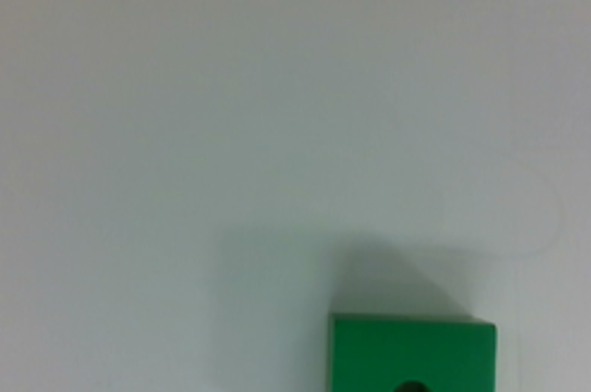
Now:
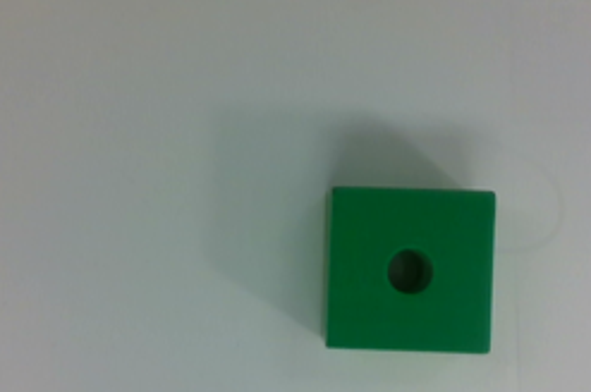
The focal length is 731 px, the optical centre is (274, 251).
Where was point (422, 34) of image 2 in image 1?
[423, 157]
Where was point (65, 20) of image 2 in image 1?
[69, 143]
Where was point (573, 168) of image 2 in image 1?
[575, 290]
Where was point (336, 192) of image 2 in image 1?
[338, 323]
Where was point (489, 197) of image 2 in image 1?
[490, 330]
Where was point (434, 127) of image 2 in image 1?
[435, 248]
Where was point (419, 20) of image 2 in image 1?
[421, 143]
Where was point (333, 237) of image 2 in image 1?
[335, 369]
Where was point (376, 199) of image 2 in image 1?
[378, 332]
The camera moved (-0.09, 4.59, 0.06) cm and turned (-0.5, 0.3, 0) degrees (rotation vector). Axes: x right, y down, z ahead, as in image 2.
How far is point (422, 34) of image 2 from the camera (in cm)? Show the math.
In image 1: (423, 157)
Lens distortion: small
With the camera's turn undone = (423, 157) rotated by (0.5, -0.3, 0) degrees = (419, 151)
Shift in y = 151 - 34 = 117 px
Pixels from centre = 151 - 251 = -100 px
Depth = (focal length * move down - pixels from centre * move ahead) / shift = (731 * 4.59 - (-100) * 0.06) / 117 = (3355.29 - (-6)) / 117 = 3361.29 / 117 = 28.7 cm
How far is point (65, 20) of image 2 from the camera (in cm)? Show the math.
In image 1: (69, 143)
Lens distortion: small
With the camera's turn undone = (69, 143) rotated by (0.5, -0.3, 0) degrees = (65, 136)
Shift in y = 136 - 20 = 116 px
Pixels from centre = 136 - 251 = -115 px
Depth = (focal length * move down - pixels from centre * move ahead) / shift = (731 * 4.59 - (-115) * 0.06) / 116 = (3355.29 - (-6.9)) / 116 = 3362.19 / 116 = 29.0 cm
